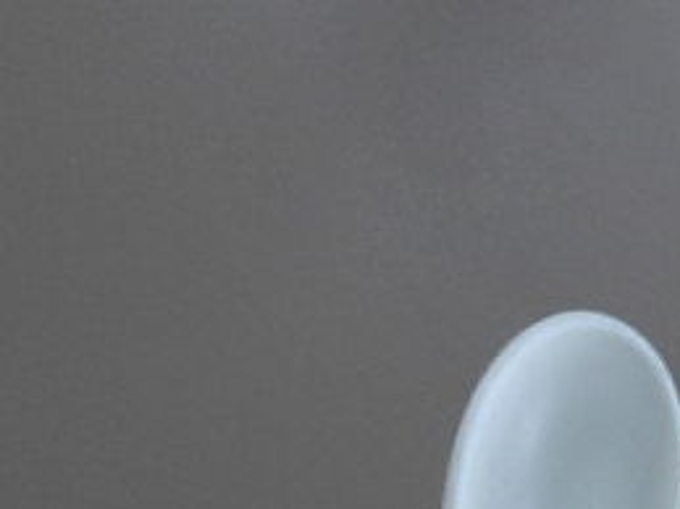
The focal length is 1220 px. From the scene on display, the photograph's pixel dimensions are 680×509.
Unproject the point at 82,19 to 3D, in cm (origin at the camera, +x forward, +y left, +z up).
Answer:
(36.2, 7.1, 6.5)

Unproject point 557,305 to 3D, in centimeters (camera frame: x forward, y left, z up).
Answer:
(36.5, -6.6, -1.5)

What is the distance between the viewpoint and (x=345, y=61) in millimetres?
378

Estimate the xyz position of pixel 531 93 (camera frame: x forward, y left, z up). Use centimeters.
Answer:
(39.2, -6.1, 5.2)

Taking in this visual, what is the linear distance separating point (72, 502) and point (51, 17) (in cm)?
13.7

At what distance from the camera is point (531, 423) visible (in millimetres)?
176

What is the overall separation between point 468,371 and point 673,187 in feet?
0.329

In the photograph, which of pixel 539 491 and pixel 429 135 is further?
pixel 429 135

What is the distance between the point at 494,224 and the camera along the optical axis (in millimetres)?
370

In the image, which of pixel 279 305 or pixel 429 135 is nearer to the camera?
pixel 279 305

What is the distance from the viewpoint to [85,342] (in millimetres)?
326

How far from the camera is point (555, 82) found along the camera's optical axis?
0.396m

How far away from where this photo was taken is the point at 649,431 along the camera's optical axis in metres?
0.179

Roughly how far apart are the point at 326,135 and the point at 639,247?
10.4cm

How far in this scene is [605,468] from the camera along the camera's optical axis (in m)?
0.175

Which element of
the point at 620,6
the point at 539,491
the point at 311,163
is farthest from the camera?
the point at 620,6

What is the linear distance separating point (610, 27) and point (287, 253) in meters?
0.143

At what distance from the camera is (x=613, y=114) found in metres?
0.397

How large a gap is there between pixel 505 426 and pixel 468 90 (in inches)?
8.84

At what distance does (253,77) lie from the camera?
369 millimetres

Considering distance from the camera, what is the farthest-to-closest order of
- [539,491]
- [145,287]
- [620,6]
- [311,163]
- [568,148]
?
[620,6]
[568,148]
[311,163]
[145,287]
[539,491]

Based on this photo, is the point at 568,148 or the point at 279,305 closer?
the point at 279,305

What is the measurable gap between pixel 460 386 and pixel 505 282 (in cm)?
3.7
